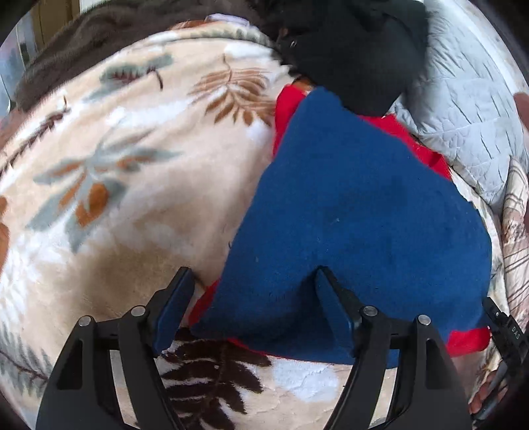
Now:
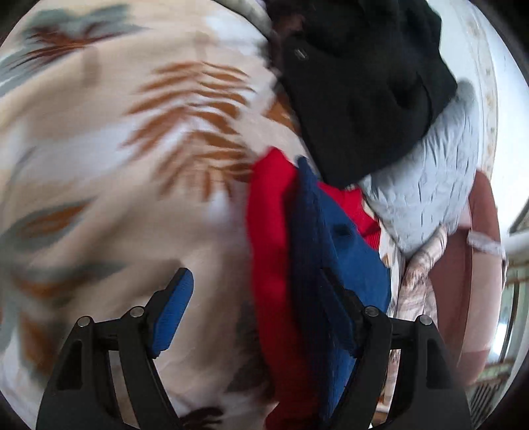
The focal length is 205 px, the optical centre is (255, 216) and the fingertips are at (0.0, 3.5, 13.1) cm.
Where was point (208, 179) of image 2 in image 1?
[249, 115]
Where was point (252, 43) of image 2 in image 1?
[264, 54]
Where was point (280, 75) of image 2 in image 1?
[294, 67]
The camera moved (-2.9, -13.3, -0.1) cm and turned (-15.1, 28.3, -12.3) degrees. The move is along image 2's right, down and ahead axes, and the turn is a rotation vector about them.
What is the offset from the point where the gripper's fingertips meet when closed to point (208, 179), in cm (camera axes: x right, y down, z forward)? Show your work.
In image 1: (249, 115)
Lens distortion: too large to triangulate
Depth by eye: about 14.3 cm
Right of the camera = (x - centre x) * depth / focal length = (208 - 255) * 14.3 / 205 = -3.3 cm
Down from the camera = (y - centre y) * depth / focal length = (179 - 216) * 14.3 / 205 = -2.6 cm
From the fingertips = (right, down, depth) - fingertips = (-3.3, -2.6, 14.3) - (0.0, 3.5, 13.1) = (-3.3, -6.1, 1.2) cm
Would the fingertips close on that exact spot? no
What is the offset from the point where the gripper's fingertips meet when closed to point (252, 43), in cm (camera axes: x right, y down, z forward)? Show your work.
In image 1: (264, 54)
Lens distortion: too large to triangulate
Depth by eye: about 18.8 cm
Right of the camera: about -0.3 cm
Down from the camera: about -21.6 cm
From the fingertips = (right, down, depth) - fingertips = (-0.3, -21.6, 18.8) - (0.0, 3.5, 13.1) = (-0.3, -25.1, 5.7) cm
Would the fingertips close on that exact spot? no
